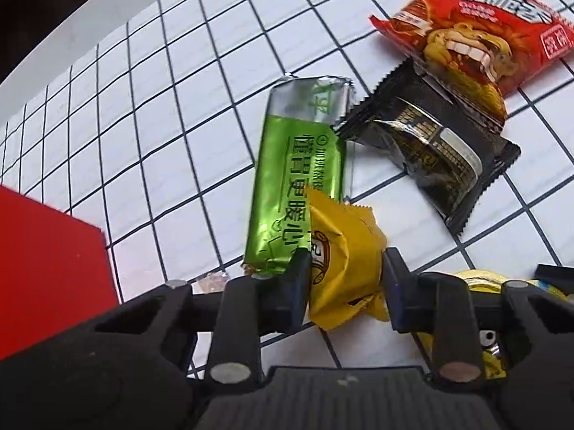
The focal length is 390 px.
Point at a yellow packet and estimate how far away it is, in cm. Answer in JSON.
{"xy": [345, 261], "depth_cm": 13.5}
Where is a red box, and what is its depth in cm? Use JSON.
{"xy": [31, 266], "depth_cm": 14.7}
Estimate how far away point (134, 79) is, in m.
0.279
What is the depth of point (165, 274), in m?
0.206
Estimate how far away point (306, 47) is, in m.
0.250
